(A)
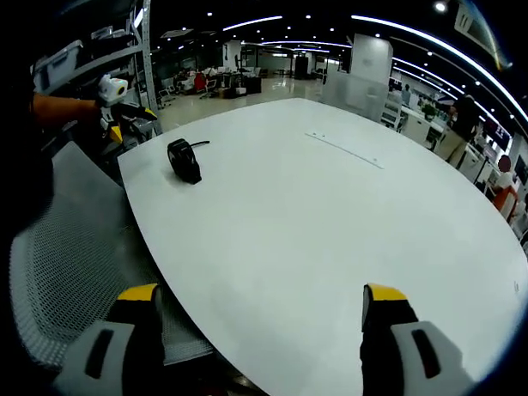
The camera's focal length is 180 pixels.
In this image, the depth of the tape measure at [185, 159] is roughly 36.1 cm.
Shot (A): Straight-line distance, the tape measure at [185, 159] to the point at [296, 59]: 695.8 cm.
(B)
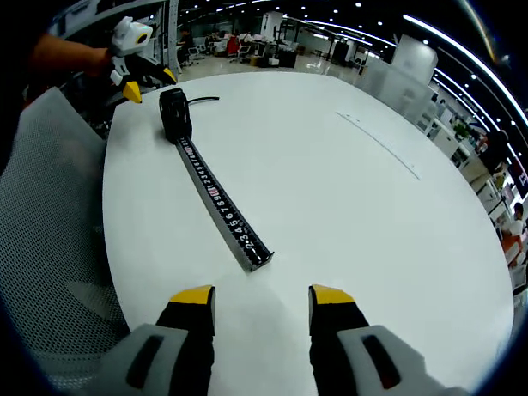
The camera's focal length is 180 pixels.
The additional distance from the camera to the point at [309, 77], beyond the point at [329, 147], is 41.3 cm.
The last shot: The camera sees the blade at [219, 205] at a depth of 19.7 cm.
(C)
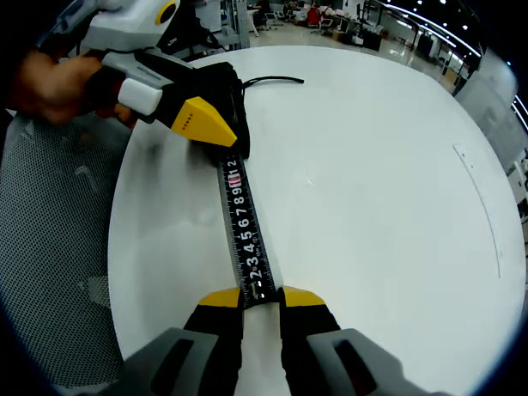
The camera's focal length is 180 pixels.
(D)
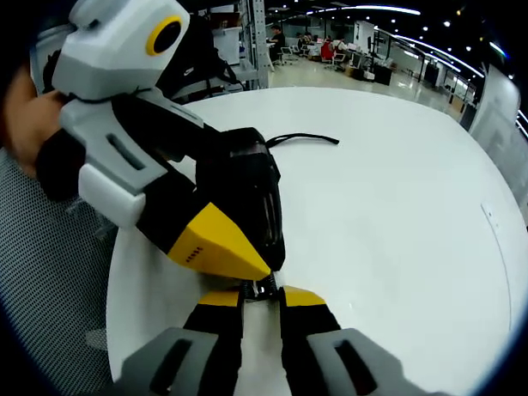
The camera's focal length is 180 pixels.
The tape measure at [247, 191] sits 9.0 cm from the camera.
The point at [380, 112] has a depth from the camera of 32.4 cm.
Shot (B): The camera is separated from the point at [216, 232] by 19.1 cm.
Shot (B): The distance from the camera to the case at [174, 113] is 24.5 cm.
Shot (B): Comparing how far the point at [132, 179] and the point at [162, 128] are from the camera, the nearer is the point at [132, 179].
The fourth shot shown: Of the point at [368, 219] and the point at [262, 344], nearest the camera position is the point at [262, 344].
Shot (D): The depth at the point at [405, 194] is 17.4 cm.
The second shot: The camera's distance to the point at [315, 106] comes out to 45.9 cm.
